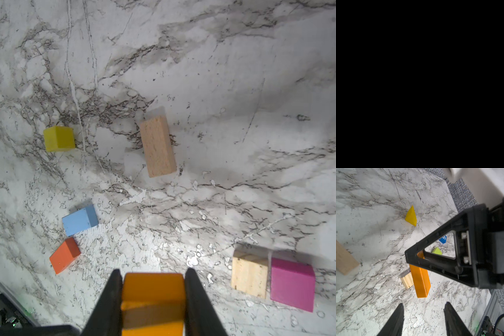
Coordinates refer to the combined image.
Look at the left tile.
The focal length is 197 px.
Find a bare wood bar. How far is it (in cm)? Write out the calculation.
Pixel: (157, 147)
Edge pixels: (151, 119), (163, 174)
Size in the image = sqrt((163 - 151)^2 + (174 - 119)^2) = 56 px
Actual size: about 5.8 cm
Depth = focal length * actual size / size in the image = 197 * 5.8 / 56 = 20.4 cm
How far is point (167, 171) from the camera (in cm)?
20.9
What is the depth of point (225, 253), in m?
0.200
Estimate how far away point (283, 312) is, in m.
0.178
